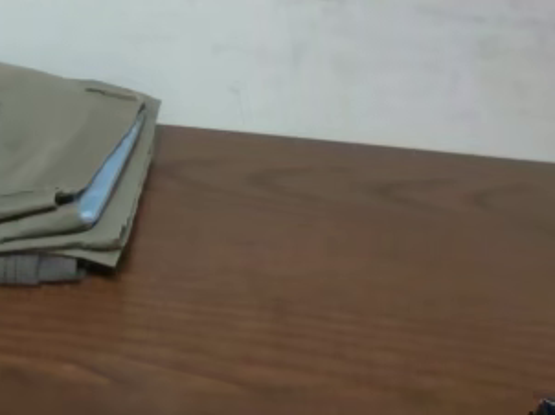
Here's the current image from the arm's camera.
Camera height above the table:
0.247 m.
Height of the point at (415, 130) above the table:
0.021 m.
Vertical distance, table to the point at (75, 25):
0.090 m.
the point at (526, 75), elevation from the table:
0.091 m.
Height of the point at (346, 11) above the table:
0.131 m.
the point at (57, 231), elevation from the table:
0.040 m.
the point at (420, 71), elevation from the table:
0.083 m.
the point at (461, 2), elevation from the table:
0.151 m.
